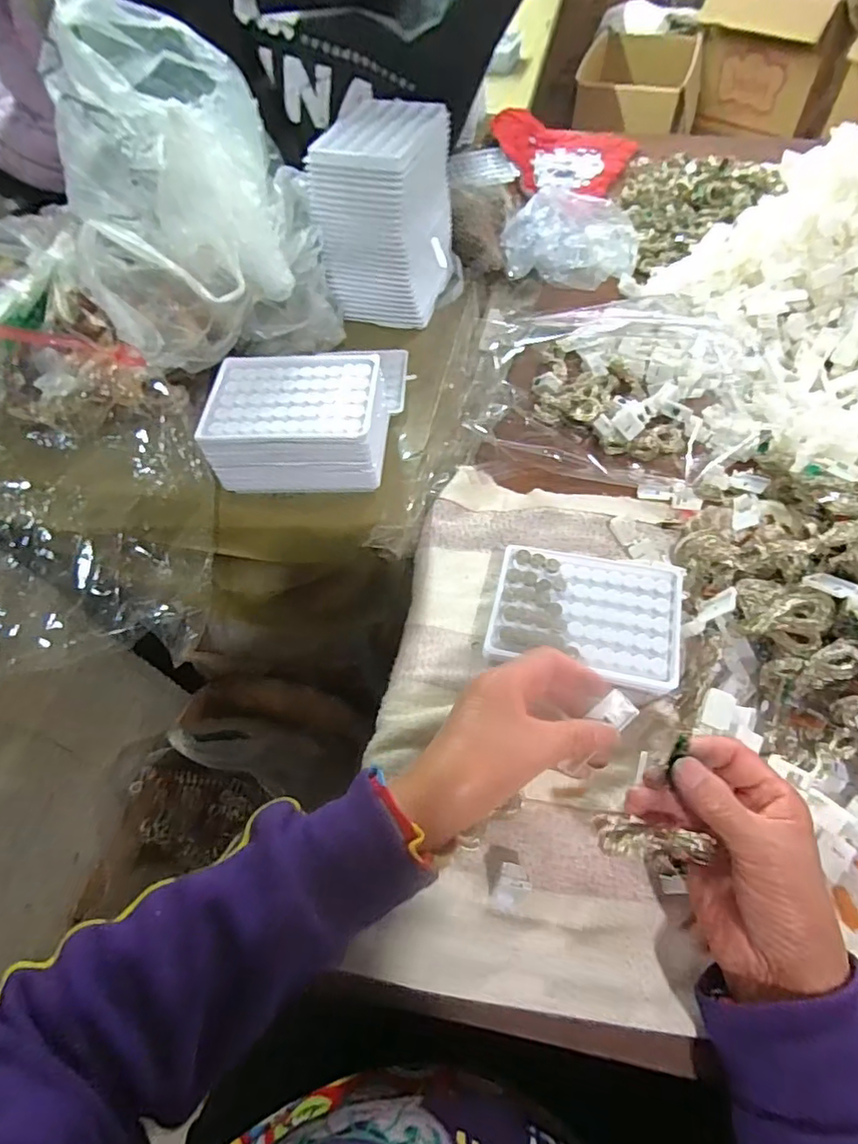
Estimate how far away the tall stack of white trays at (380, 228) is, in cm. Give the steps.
Edge pixels: (377, 100), (381, 328)
Physical size ≈ 22.5 cm
Size in the image = √((381 - 377)² + (328 - 100)²) = 228 px
Focal length ≈ 550 px
Depth = focal length · physical size / size in the image = 550 · 22.5 / 228 = 54.3 cm
